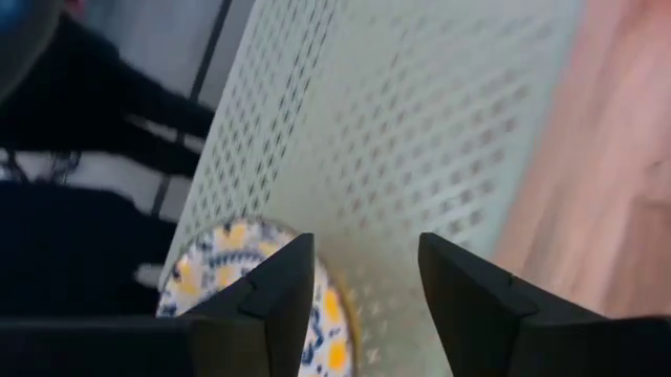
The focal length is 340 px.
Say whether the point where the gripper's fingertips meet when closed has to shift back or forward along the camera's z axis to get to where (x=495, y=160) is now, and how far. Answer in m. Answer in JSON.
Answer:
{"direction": "forward", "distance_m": 0.080}

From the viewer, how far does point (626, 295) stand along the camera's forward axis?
9.51 inches

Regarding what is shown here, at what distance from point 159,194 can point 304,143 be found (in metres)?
1.49

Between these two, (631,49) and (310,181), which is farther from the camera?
(631,49)

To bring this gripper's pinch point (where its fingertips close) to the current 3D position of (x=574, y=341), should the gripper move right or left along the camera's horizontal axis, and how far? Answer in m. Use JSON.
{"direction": "right", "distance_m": 0.022}

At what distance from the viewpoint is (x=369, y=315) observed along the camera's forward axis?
0.633ft

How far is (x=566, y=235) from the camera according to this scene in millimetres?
264

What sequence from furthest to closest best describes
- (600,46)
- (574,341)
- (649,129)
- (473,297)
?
(600,46), (649,129), (473,297), (574,341)

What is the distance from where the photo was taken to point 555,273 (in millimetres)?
264

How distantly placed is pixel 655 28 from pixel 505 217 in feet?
0.59

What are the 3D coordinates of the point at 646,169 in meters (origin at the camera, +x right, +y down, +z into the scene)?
(0.227, -0.017, 0.247)

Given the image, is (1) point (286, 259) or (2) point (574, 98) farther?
(2) point (574, 98)

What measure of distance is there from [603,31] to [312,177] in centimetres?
26.7

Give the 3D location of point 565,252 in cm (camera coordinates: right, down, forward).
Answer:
(17.8, 4.8, 26.3)

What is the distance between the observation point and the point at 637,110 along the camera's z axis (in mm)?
255

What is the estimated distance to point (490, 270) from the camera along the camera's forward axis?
7.7 centimetres

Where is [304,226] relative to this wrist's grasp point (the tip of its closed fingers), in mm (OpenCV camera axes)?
(-32, 4, 112)

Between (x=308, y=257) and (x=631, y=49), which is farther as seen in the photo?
(x=631, y=49)

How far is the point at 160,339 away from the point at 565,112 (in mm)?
328

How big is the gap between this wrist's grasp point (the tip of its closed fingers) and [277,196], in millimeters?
137

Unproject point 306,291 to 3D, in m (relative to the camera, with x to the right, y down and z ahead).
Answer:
(-0.009, 0.027, 0.092)

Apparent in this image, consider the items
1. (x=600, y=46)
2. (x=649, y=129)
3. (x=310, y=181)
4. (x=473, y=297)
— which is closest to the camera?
(x=473, y=297)

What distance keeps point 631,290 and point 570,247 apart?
1.78 inches

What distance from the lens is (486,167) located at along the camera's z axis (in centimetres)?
18.8

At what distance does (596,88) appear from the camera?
27.0 cm

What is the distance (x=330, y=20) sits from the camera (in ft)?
0.77

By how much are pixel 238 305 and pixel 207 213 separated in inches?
8.65
